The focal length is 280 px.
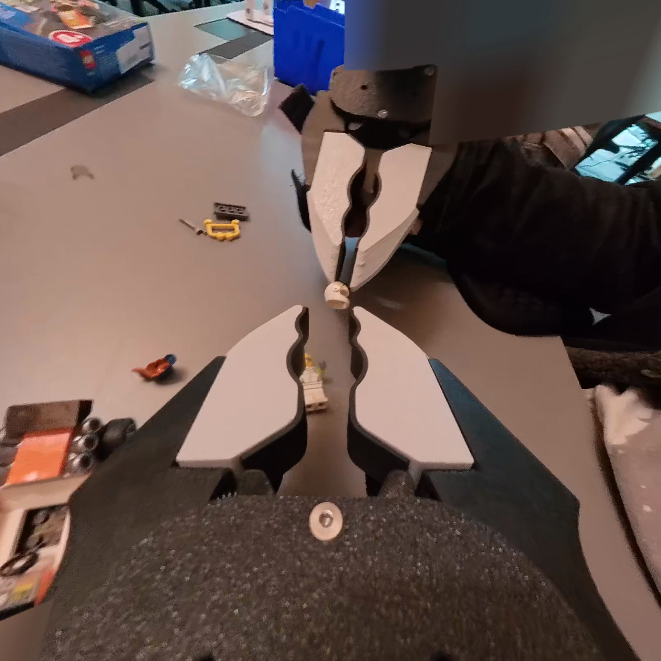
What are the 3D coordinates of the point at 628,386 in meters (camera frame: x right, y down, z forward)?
(0.272, 0.051, 0.253)

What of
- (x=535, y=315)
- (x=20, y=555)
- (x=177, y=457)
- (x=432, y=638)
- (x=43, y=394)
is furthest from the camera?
(x=535, y=315)

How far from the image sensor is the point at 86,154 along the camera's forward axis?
27.2 cm

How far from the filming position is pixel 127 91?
0.36 meters

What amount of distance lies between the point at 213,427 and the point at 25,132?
393mm

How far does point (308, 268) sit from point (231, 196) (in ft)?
0.40

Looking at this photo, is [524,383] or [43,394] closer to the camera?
[43,394]

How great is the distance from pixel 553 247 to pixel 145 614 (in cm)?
35.0

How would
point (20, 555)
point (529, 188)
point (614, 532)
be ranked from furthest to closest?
point (529, 188)
point (614, 532)
point (20, 555)

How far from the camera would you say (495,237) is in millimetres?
272

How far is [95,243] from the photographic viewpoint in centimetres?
21.6

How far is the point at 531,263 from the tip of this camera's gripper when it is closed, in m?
0.25

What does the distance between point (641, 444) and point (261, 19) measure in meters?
1.19

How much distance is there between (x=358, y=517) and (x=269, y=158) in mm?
407

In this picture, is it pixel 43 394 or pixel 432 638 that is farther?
pixel 43 394

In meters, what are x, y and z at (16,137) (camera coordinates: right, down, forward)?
(-0.293, -0.180, 0.259)

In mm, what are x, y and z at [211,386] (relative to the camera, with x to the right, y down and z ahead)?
(-35, 17, 81)

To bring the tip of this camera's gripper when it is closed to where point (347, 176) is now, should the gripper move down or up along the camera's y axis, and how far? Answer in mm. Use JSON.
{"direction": "up", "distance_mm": 79}

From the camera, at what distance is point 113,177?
0.26 meters

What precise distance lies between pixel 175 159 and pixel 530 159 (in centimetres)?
35.7

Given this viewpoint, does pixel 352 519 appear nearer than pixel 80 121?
Yes

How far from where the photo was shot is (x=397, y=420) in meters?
0.07

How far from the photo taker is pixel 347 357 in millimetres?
218

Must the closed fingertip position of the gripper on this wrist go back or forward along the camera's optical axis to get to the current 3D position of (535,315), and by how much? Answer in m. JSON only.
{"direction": "forward", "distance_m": 0.137}

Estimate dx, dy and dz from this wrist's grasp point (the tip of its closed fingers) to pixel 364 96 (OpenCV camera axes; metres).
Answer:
(0.022, -0.130, 0.022)

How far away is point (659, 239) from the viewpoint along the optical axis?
0.827 ft

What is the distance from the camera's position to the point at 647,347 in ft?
0.77
